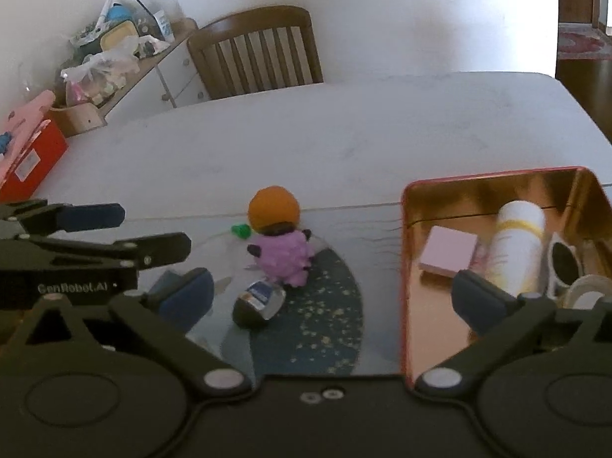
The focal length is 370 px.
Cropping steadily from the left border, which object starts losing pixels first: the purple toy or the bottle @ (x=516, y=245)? The purple toy.
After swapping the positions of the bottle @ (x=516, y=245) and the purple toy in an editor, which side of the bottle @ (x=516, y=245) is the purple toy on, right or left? Right.
